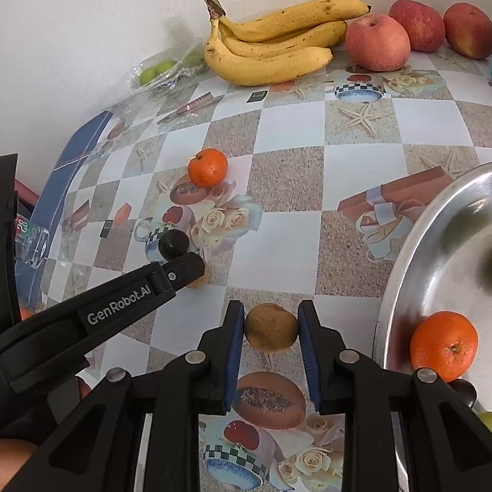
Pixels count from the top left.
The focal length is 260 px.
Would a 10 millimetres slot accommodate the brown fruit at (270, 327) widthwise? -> no
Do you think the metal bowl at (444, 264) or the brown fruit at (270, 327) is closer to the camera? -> the brown fruit
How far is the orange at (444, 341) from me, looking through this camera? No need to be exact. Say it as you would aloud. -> ninety-eight millimetres
